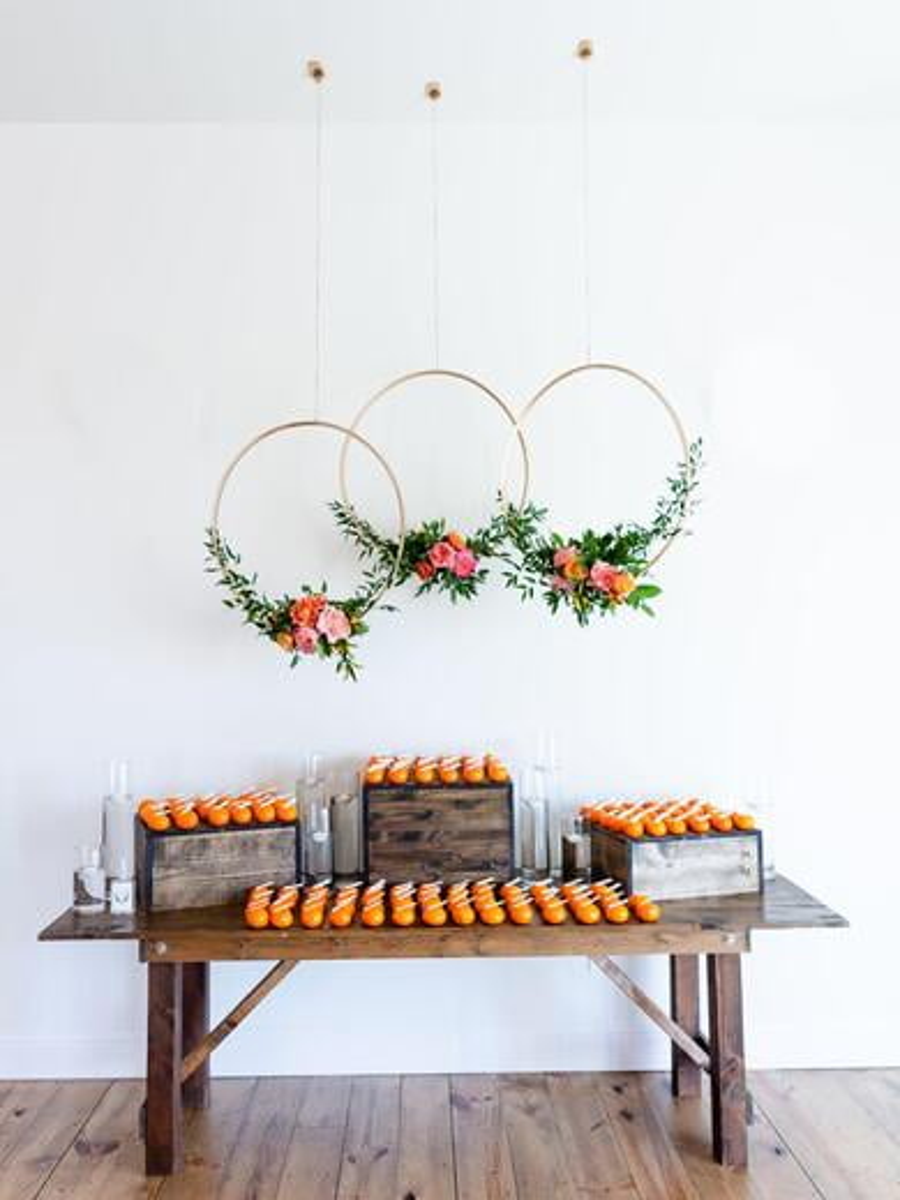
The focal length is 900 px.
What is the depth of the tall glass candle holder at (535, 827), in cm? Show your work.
Edge pixels: (534, 766), (533, 874)
Physical size ≈ 29.1 cm
Apparent size = sqrt((534 - 533)^2 + (874 - 766)^2) = 108 px
Depth = focal length * physical size / apparent size = 900 * 29.1 / 108 = 242.5 cm
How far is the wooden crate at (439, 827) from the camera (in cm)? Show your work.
Edge pixels: (362, 834), (514, 832)
Physical size ≈ 38.1 cm
Apparent size = sqrt((514 - 362)^2 + (834 - 832)^2) = 152 px
Depth = focal length * physical size / apparent size = 900 * 38.1 / 152 = 225.6 cm
